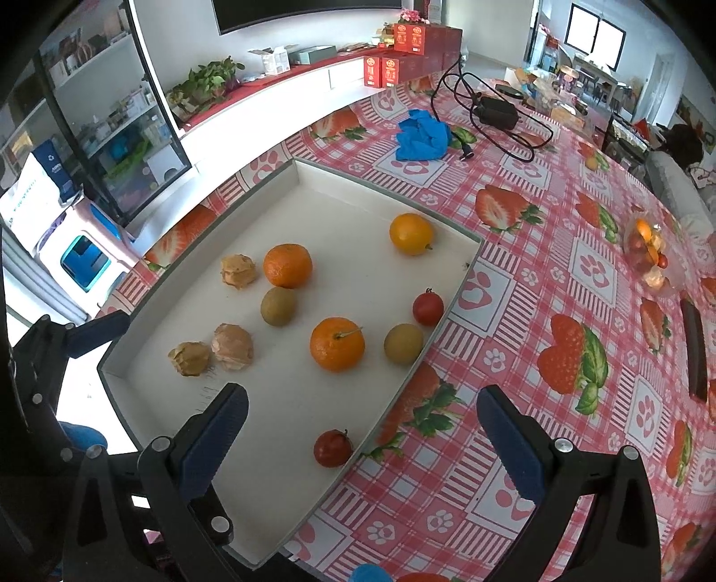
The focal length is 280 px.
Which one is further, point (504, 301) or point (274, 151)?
point (274, 151)

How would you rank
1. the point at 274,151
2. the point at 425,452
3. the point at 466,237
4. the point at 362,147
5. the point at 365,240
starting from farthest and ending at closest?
1. the point at 362,147
2. the point at 274,151
3. the point at 365,240
4. the point at 466,237
5. the point at 425,452

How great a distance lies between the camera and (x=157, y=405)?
6.79 inches

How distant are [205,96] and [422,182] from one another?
5.075 feet

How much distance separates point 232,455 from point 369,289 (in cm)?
16.5

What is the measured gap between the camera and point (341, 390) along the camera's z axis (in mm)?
182

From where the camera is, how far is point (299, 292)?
21.7cm

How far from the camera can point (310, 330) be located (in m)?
0.202

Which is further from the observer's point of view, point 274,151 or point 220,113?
point 220,113

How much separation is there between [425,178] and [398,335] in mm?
203

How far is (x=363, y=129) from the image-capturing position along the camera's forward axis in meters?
0.336

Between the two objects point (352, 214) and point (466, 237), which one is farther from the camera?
point (352, 214)

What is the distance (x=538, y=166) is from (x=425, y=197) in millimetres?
221

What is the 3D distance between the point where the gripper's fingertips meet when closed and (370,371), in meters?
0.060

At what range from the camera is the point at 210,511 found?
0.238 feet

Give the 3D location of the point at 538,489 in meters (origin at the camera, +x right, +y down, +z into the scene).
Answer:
(0.049, 0.051, 0.052)

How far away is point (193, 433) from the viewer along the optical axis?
0.067 m

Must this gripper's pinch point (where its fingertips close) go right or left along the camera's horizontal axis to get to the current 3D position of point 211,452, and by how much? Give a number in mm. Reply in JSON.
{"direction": "left", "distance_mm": 50}

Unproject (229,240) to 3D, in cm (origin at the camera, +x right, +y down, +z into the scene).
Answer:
(-12.8, -6.3, 24.3)

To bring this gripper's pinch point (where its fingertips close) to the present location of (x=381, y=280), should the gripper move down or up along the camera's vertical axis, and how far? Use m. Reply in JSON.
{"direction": "up", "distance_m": 0.057}

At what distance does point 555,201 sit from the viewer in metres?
0.274

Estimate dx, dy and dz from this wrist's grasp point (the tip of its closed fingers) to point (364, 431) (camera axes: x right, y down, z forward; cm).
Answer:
(0.1, 4.6, 4.0)

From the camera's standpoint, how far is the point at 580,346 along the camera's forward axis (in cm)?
19.1

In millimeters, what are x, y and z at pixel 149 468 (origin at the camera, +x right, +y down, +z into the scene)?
(-58, 45, 49)

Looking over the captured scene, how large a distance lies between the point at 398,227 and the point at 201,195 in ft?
4.313

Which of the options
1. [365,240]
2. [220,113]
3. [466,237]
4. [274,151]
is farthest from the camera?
[220,113]

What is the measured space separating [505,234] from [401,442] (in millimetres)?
218
